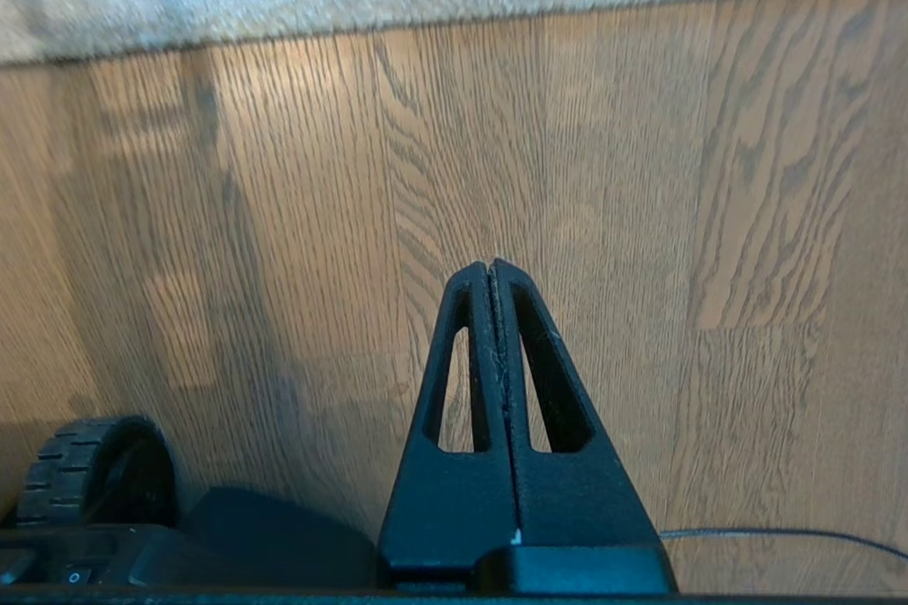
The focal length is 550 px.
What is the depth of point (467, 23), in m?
0.398
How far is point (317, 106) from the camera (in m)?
0.425
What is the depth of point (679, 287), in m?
0.473
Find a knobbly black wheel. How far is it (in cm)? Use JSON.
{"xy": [100, 474], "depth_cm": 44.8}
